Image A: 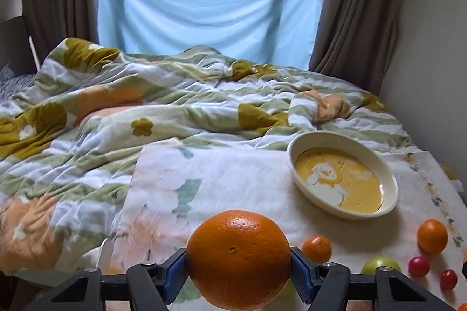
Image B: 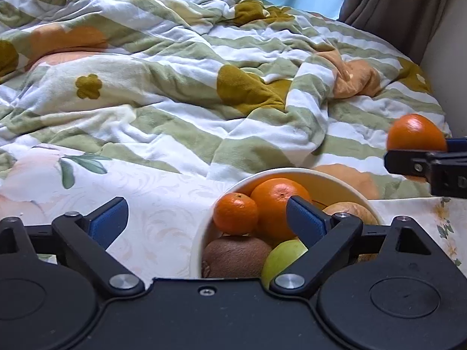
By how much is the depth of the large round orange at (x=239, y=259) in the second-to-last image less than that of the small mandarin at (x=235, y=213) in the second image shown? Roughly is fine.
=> 10 centimetres
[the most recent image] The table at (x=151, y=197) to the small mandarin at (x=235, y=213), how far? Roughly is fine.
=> 10 centimetres
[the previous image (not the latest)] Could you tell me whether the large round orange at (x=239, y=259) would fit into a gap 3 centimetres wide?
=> no
